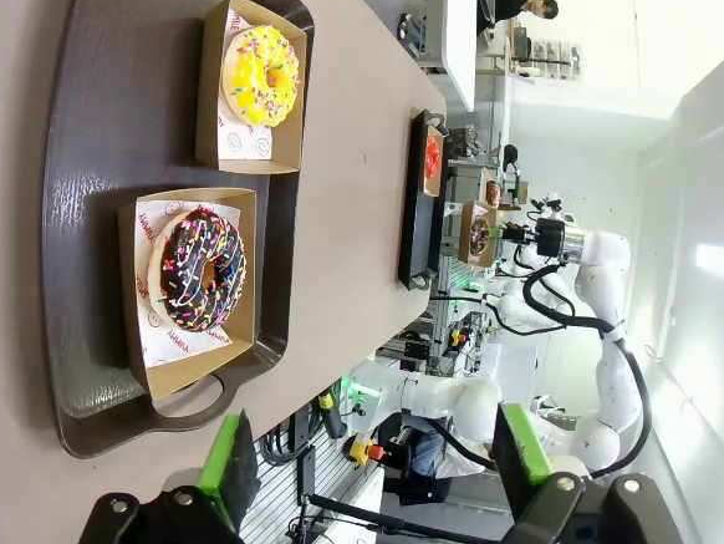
distance from the yellow donut at pixel x=259, y=76 to the point at x=137, y=203 is roughly 15.7 centimetres
From the camera's viewpoint, the farther of the yellow donut at pixel x=259, y=76 and the point at x=610, y=184 is the point at x=610, y=184.
The distance separating the point at x=714, y=146 and the point at x=623, y=91 is roughly 139.8 centimetres.
Straight-line distance, the point at x=610, y=184 to the point at x=418, y=138: 425.3 centimetres.
